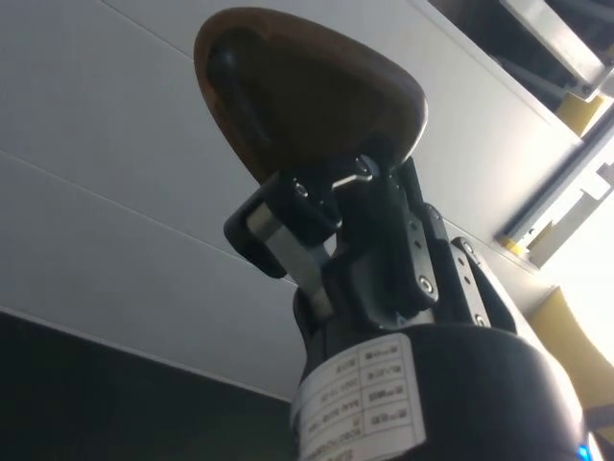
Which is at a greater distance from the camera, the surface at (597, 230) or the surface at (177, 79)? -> The surface at (597, 230).
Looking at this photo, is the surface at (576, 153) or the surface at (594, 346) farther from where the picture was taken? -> The surface at (594, 346).
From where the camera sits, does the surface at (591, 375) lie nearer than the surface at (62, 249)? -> No.
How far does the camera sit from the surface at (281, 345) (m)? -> 1.92 meters.
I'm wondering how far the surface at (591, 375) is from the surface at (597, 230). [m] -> 0.50 meters.
